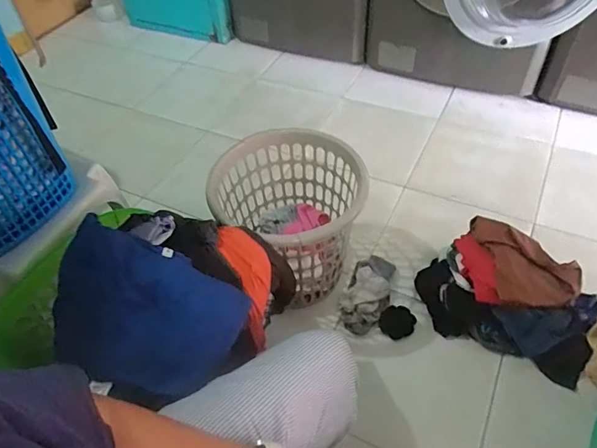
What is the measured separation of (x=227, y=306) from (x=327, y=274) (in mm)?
500

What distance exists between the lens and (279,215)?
1302mm

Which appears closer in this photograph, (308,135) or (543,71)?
(308,135)

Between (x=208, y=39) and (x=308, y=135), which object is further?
(x=208, y=39)

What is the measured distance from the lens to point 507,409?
104.6 centimetres

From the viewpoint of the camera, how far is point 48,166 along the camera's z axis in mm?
880

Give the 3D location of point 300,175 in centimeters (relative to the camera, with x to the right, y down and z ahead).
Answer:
(0.5, -13.4, 126.9)

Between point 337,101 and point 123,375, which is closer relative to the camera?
point 123,375

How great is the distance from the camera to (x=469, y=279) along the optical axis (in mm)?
1124

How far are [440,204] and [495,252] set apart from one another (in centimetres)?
36.4

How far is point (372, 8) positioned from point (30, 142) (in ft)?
4.856

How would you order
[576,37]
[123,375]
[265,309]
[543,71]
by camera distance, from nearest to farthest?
[123,375], [265,309], [576,37], [543,71]

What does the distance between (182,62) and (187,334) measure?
1.671m

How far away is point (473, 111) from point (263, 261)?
1280 mm

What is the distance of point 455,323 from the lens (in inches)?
45.23

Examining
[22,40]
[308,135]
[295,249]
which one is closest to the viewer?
[295,249]

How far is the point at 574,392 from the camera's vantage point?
1.029m

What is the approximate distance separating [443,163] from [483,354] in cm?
73.1

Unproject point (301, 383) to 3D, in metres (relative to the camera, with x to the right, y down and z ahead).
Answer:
(0.003, 0.208, 0.597)

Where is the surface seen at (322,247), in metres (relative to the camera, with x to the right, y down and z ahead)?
(0.055, 0.055, 1.055)

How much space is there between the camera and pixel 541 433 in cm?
99.6

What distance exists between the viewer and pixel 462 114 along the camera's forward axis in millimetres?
1728

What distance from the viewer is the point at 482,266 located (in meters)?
1.107
